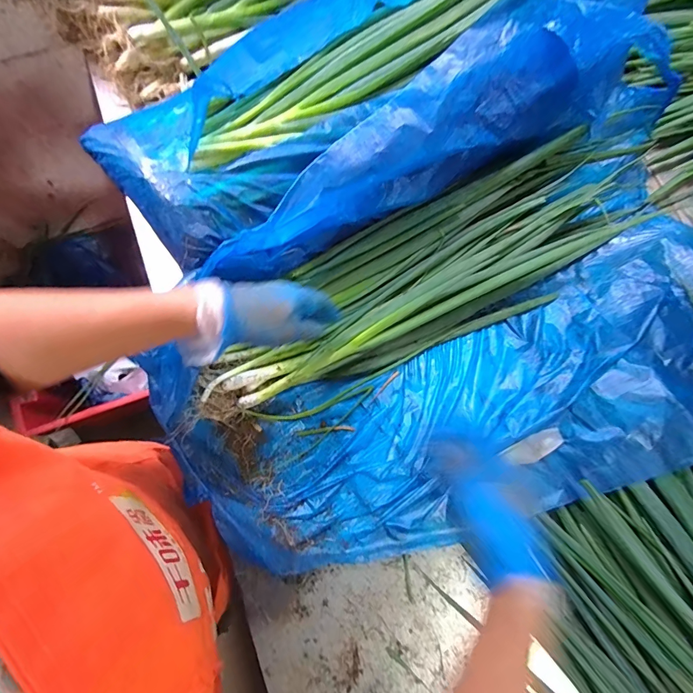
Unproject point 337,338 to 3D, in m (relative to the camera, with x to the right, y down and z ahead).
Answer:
(-0.011, -0.010, 0.504)

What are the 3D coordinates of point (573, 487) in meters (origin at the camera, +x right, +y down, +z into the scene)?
(0.276, 0.172, 0.473)

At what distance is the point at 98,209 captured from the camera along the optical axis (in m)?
1.018

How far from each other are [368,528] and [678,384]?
0.423 m

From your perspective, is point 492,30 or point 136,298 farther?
point 492,30

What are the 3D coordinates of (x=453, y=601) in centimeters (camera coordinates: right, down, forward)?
(13.1, 31.2, 47.8)

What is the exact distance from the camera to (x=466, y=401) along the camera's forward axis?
533mm

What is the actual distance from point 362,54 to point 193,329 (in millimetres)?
353

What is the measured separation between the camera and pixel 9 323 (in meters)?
0.280

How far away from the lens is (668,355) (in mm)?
495

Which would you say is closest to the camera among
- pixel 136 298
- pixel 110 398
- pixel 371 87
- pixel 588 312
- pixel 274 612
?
pixel 136 298

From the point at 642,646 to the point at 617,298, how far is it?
0.424m

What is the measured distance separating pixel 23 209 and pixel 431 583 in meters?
1.176

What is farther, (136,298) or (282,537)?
(282,537)

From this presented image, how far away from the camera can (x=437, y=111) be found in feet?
1.390

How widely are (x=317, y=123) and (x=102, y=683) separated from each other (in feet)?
1.558

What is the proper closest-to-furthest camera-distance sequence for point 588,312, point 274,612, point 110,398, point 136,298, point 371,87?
point 136,298 < point 371,87 < point 274,612 < point 588,312 < point 110,398

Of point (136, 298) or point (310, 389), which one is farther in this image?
point (310, 389)

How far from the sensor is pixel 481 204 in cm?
53.8

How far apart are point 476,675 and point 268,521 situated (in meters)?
0.284

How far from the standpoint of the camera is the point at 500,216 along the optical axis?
21.52 inches

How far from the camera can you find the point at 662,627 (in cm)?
43.2

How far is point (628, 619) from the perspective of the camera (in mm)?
446
